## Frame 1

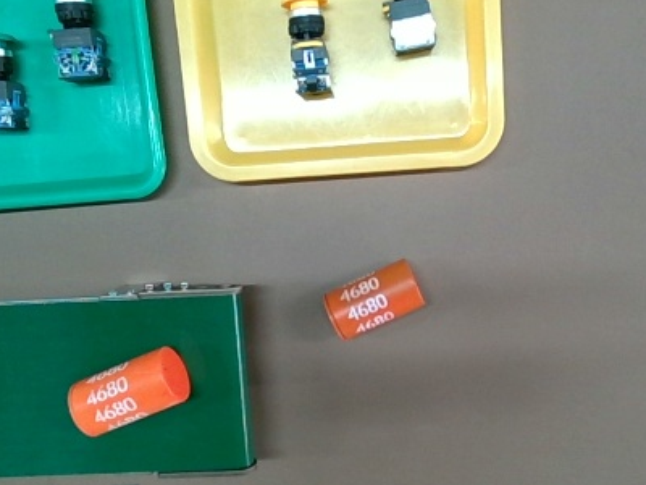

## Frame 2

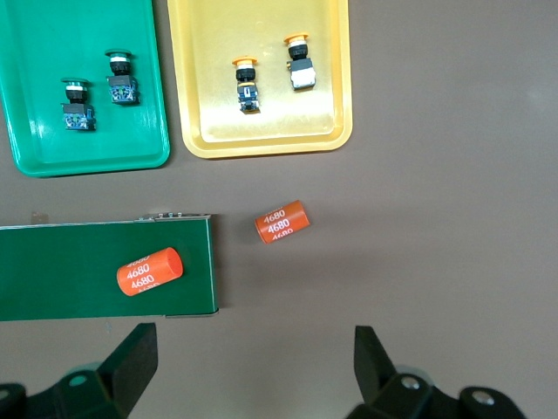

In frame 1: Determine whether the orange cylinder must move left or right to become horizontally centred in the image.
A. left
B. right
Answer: B
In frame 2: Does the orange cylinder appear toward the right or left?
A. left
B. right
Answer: A
